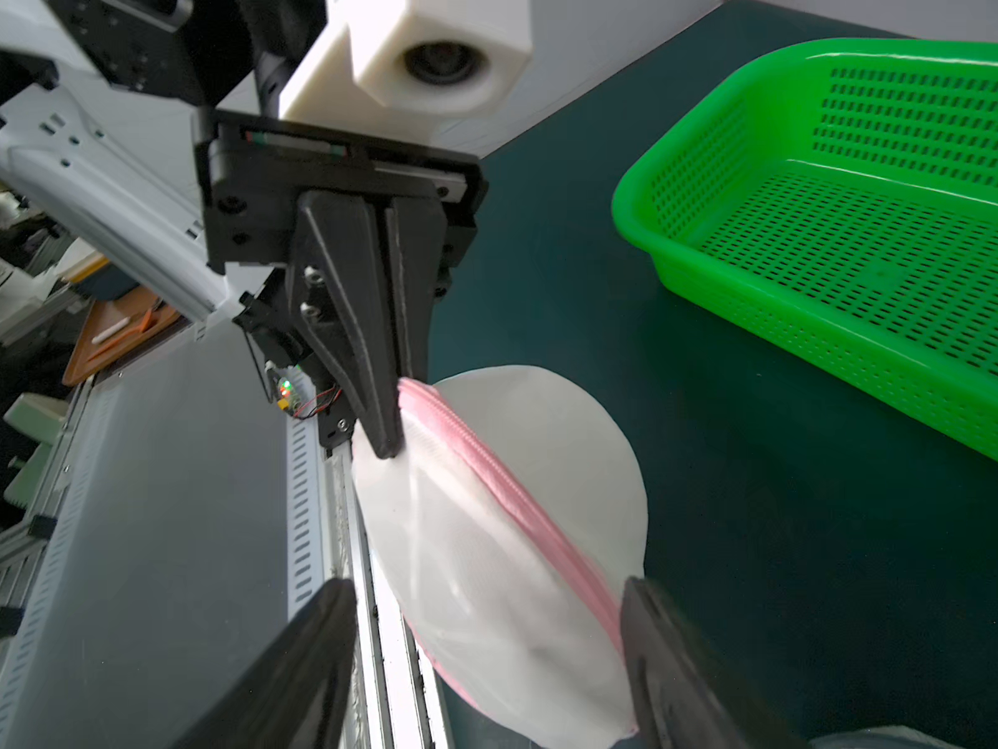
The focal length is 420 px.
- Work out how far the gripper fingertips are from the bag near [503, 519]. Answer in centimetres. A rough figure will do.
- approximately 2cm
